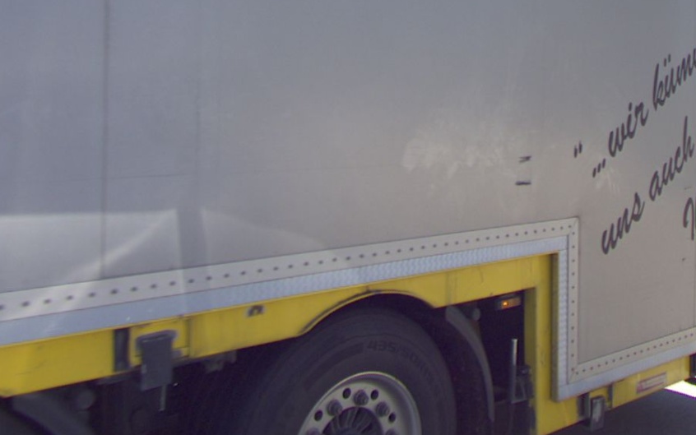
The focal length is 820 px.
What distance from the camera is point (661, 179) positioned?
133 inches

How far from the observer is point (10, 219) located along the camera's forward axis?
184 cm

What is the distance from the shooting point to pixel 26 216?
1861 millimetres

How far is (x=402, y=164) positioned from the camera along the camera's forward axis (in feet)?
8.19
